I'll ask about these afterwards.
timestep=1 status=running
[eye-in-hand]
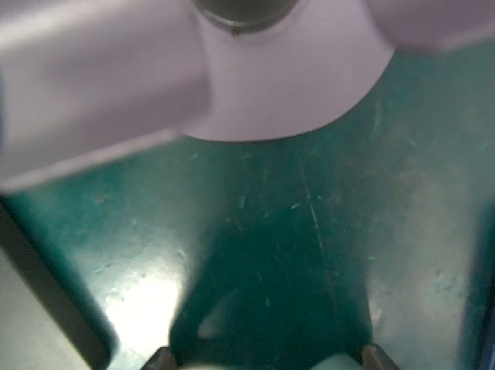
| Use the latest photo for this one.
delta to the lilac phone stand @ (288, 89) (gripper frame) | 0.3 in to the right, then 3.1 in up, then 0.7 in forward. |
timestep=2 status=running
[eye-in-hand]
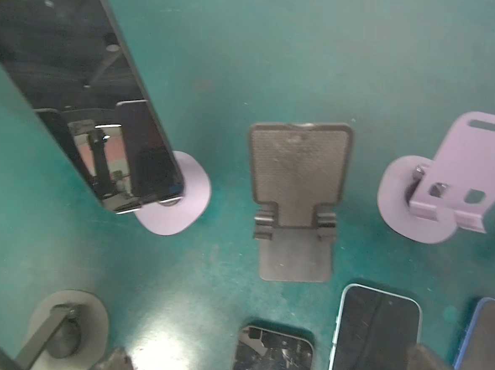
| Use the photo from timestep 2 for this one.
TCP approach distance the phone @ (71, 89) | 5.3 in. |
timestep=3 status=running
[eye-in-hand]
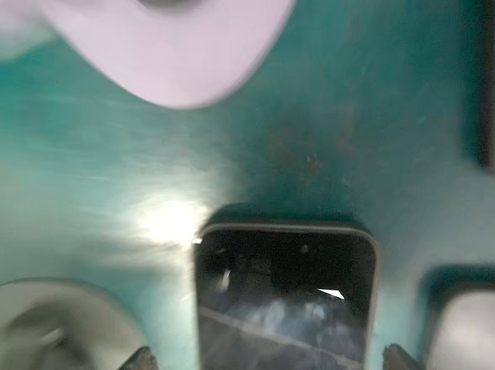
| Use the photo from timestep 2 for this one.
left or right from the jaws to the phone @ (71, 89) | Left. |
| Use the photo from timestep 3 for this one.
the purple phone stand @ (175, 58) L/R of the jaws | Left. |
